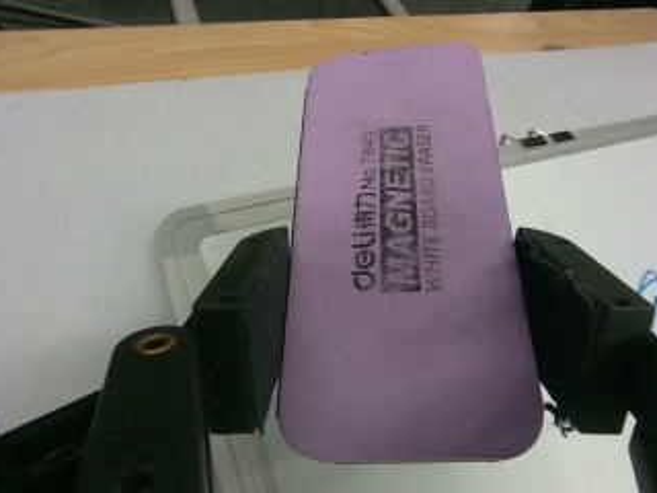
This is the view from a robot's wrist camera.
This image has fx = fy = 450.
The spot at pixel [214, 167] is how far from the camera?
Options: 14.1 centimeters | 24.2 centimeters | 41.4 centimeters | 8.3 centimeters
24.2 centimeters
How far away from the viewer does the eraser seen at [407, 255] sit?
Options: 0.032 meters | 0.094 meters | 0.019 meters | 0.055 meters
0.094 meters
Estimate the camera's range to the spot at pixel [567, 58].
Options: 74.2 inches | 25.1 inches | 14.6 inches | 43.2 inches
14.6 inches
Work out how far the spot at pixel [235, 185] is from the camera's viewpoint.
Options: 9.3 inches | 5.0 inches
9.3 inches
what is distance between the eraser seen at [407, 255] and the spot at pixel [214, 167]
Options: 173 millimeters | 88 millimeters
173 millimeters
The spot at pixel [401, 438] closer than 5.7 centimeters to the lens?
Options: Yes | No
No
